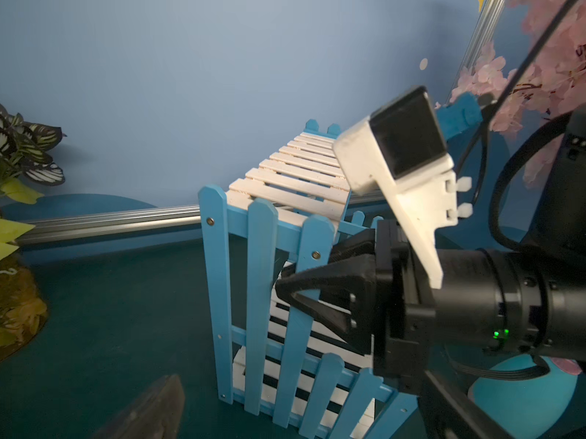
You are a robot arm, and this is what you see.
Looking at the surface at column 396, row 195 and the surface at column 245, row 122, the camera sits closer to the surface at column 396, row 195.
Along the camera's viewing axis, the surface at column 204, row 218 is 18.4cm out.
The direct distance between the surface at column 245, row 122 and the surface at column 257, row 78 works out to 8.5cm.
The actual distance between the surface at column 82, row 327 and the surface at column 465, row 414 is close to 48.7cm.
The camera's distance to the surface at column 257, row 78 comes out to 53.1cm.
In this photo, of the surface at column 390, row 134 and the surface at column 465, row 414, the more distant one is the surface at column 390, row 134.
